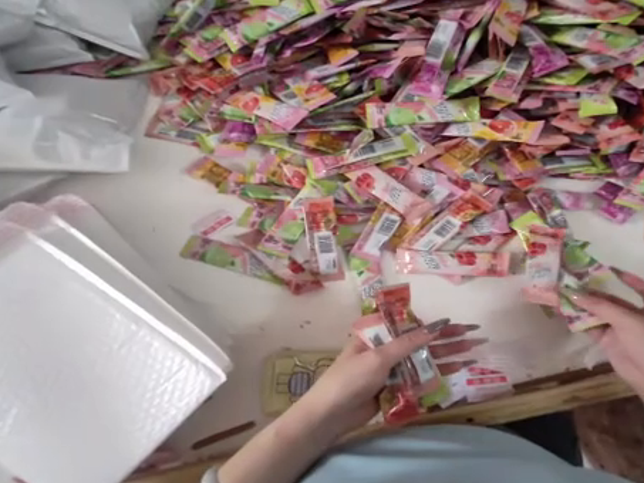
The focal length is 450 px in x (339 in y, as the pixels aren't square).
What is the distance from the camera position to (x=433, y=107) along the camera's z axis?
0.44 m

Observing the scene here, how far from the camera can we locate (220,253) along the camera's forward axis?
1.598 feet

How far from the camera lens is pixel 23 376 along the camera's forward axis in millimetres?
398

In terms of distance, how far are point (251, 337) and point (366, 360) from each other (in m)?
0.15

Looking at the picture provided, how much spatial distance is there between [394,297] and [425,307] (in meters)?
0.11

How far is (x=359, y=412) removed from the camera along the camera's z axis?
34.5cm

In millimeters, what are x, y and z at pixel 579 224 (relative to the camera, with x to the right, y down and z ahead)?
(281, -24, 460)

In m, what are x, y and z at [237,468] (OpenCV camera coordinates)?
(-0.054, 0.200, 0.321)

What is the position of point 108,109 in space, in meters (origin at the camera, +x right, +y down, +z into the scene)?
(-0.239, -0.200, 0.543)

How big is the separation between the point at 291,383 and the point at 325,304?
0.10 m

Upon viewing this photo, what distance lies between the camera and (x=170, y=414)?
0.37 meters

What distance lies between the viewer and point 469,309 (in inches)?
17.77

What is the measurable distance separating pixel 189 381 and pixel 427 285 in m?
0.24

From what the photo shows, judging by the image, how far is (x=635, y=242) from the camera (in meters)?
0.46

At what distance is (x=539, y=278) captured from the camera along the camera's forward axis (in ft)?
1.33

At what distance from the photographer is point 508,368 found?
0.42m
